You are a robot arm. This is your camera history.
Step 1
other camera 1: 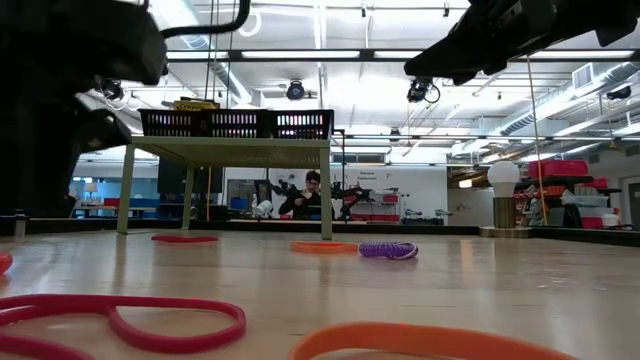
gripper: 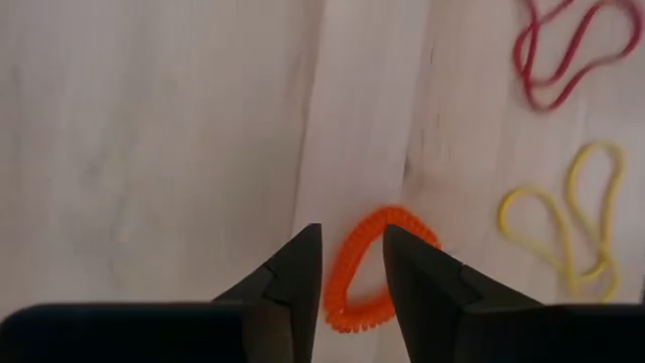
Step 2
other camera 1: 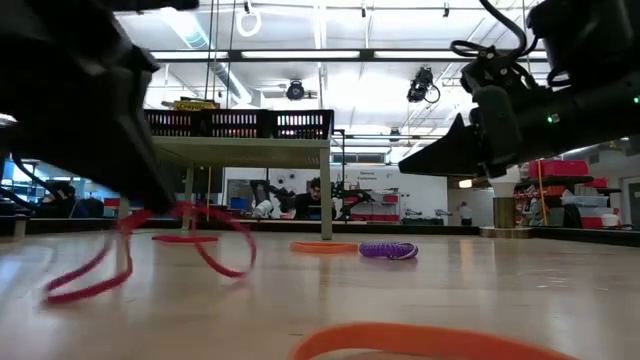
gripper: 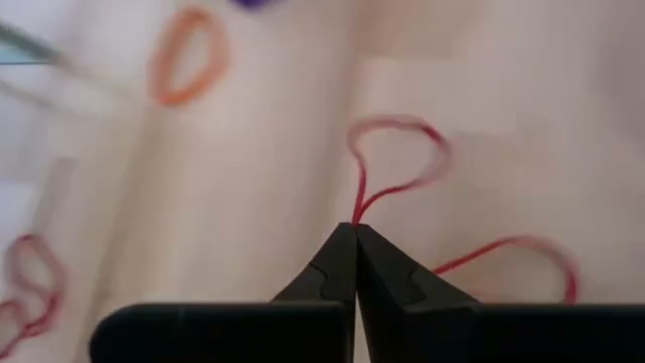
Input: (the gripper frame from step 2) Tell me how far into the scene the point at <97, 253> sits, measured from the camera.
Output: The point at <97, 253> is at a depth of 20.2 centimetres.
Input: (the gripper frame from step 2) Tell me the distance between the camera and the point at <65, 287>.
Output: Along the camera's viewing axis, the point at <65, 287> is 20.6 centimetres out.
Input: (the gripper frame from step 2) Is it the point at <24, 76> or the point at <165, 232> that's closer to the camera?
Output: In the depth comparison of the point at <24, 76> and the point at <165, 232>, the closer one is the point at <165, 232>.
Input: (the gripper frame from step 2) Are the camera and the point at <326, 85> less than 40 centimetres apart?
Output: Yes
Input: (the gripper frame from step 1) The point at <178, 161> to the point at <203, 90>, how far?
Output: In the real scene, the point at <178, 161> and the point at <203, 90> are separated by 3.0 centimetres, point to point.
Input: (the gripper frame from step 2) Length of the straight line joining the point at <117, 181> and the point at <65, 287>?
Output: The segment joining the point at <117, 181> and the point at <65, 287> has a length of 7.5 centimetres.
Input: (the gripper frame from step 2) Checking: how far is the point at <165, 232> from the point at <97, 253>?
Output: Taking depth into account, the point at <165, 232> and the point at <97, 253> are 5.7 centimetres apart.
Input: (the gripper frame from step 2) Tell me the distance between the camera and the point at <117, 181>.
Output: The range from the camera to the point at <117, 181> is 21.0 centimetres.
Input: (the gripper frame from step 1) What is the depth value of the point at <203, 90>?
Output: Along the camera's viewing axis, the point at <203, 90> is 12.8 centimetres out.
